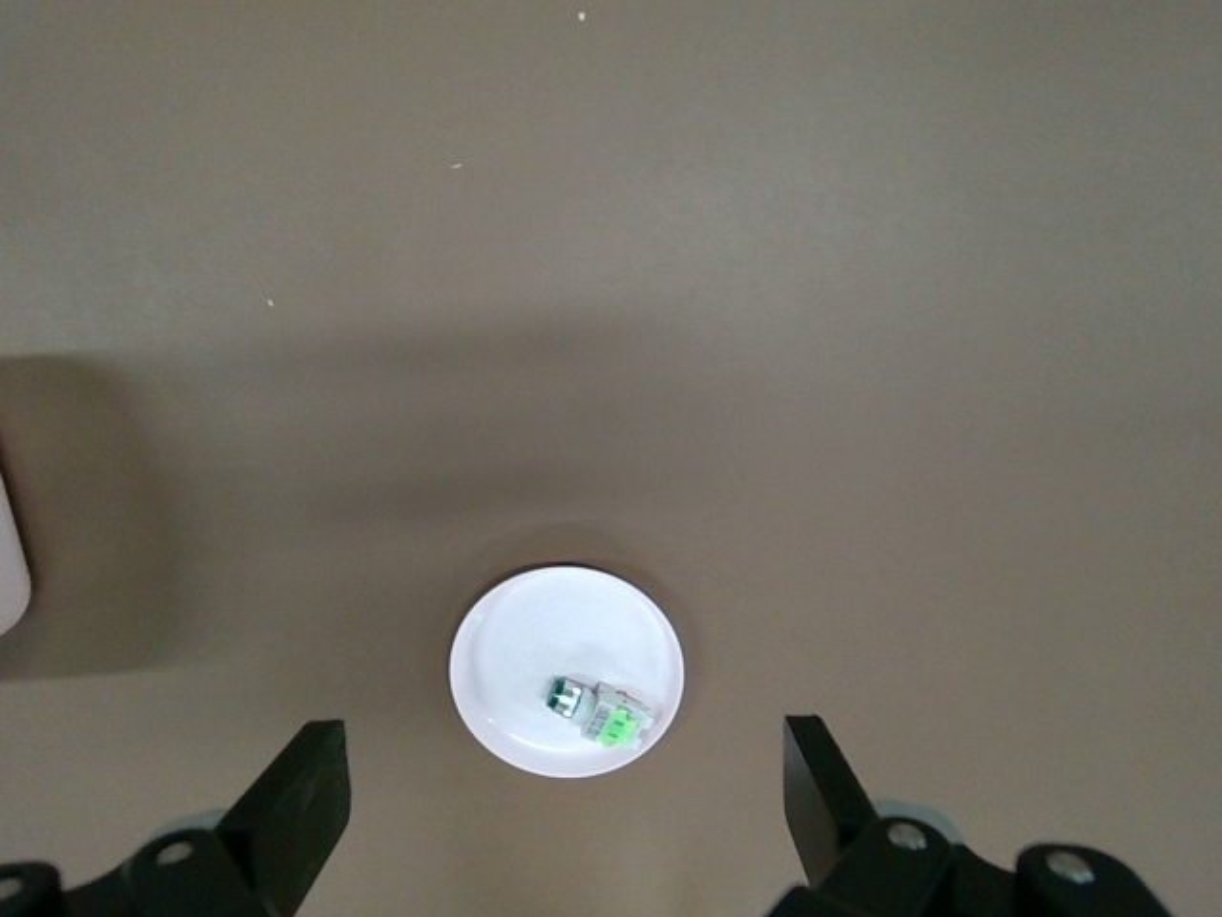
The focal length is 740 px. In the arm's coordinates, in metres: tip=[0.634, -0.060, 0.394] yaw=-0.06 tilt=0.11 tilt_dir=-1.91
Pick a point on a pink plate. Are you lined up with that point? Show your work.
Pink plate: at (512, 660)
Spot straight below the gripper: (611, 423)
Gap right in the picture: about -0.082 m
Gap up in the picture: about -0.190 m
Picture right, in the arm's axes = (cos(yaw), sin(yaw)) = (cos(-0.06), sin(-0.06)) = (0.998, -0.060)
Picture up, in the arm's axes = (-sin(yaw), cos(yaw)) = (0.060, 0.998)
Move = gap right * picture right + gap up * picture up = -0.082 * (0.998, -0.060) + (-0.190) * (0.060, 0.998) = (-0.093, -0.185) m
New position = tip + move = (0.634, -0.060) + (-0.093, -0.185) = (0.541, -0.245) m
Length of the move = sqrt((-0.093)^2 + (-0.185)^2) = 0.207 m
Lined up (within 0.02 m)? 0.207 >= 0.02, so no
